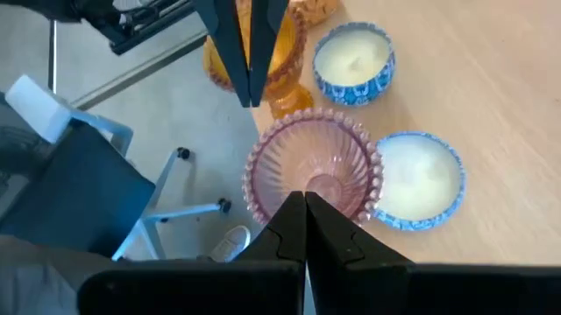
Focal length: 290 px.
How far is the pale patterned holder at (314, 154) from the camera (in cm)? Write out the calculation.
Real size ≈ 6.7 cm
Edge pixels: (246, 165), (381, 165)
Size in the image = 381 - 246 = 135 px
Distance = focal length * real size / size in the image = 290 * 6.7 / 135 = 14.4 cm
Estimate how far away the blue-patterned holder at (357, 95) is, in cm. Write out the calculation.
Real size ≈ 6.6 cm
Edge pixels: (354, 22), (354, 106)
Size in the image = 106 - 22 = 84 px
Distance = focal length * real size / size in the image = 290 * 6.6 / 84 = 22.8 cm
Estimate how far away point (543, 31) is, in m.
0.204
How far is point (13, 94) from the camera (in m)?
0.767
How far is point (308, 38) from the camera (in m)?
0.269
